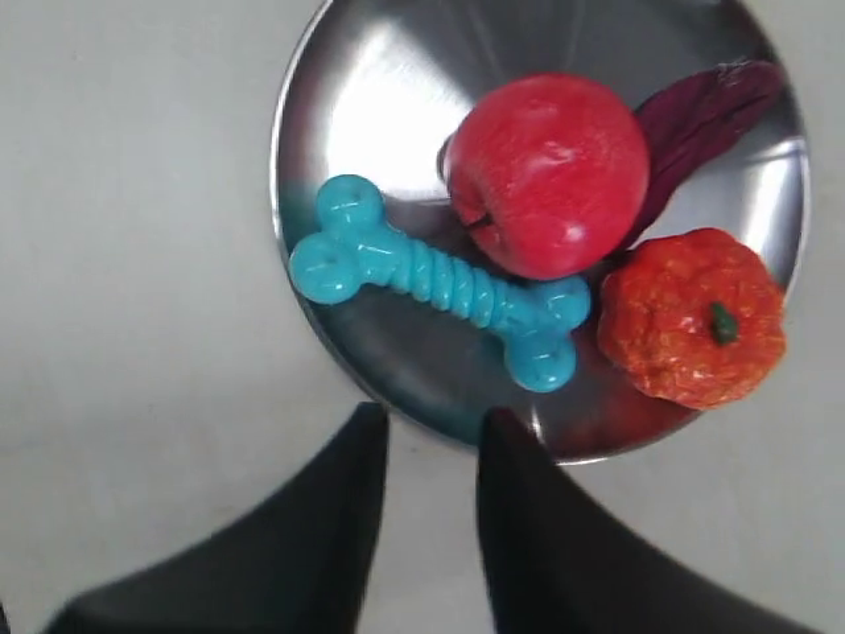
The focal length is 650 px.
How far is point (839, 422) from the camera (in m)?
0.363
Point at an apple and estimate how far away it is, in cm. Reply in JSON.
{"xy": [548, 172], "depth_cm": 24.3}
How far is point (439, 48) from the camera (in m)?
0.311
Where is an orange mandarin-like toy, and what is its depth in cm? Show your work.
Location: (693, 317)
Endpoints: (630, 255), (758, 384)
Size in pixels = sqrt((758 - 630)^2 + (384 - 255)^2) = 182 px
True size: about 8.0 cm
Depth = focal length * true size / size in pixels = 650 * 8.0 / 182 = 28.6 cm
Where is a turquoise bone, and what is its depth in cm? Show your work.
Location: (442, 280)
Endpoints: (317, 230), (572, 344)
Size in pixels = sqrt((572 - 317)^2 + (344 - 230)^2) = 279 px
True size: about 13.0 cm
Depth = focal length * true size / size in pixels = 650 * 13.0 / 279 = 30.3 cm
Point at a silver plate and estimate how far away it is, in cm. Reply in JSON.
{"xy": [357, 79], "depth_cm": 30.3}
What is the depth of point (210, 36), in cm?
29.4
